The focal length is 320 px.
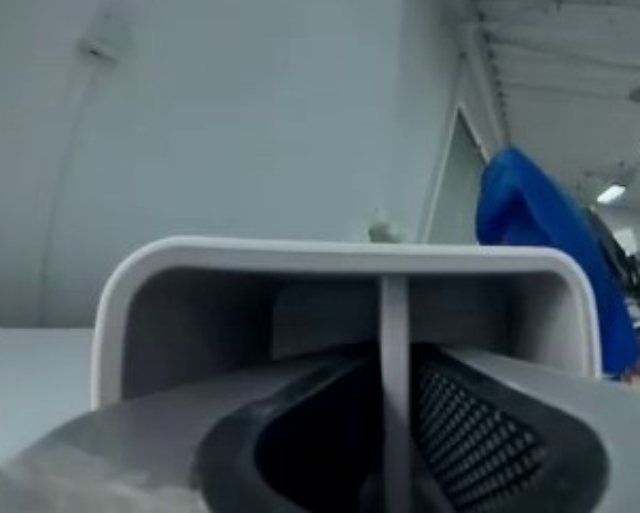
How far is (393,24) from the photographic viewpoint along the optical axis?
1.076 m

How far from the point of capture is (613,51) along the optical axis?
3.917ft

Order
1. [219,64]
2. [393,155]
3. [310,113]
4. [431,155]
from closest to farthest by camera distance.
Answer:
[219,64] < [310,113] < [393,155] < [431,155]

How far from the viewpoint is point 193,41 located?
604 millimetres

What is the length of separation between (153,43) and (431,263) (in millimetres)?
732

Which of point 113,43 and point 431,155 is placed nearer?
point 113,43

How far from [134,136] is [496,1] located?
199.7cm

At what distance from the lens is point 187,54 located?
0.608 metres

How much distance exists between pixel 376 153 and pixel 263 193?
61.3cm

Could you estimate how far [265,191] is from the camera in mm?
935

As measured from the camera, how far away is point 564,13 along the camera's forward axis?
1138 millimetres

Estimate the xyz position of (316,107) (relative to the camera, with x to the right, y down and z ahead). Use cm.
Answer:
(-2.2, -47.3, 95.6)

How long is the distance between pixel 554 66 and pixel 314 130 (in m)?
1.990

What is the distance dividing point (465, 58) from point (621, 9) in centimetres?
104.8

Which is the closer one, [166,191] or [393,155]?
[166,191]

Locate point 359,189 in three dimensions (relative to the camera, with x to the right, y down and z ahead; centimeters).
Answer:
(15.9, -27.3, 130.0)

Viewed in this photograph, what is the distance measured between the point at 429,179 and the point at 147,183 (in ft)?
5.326

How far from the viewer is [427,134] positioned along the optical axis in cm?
163.9

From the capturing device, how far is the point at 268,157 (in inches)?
35.09

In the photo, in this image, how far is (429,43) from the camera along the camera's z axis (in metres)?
1.334

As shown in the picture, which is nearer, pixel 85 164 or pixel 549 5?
pixel 85 164

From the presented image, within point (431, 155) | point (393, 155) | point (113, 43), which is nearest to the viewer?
point (113, 43)

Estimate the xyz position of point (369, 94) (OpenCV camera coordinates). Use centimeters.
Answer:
(18.1, -63.1, 113.4)
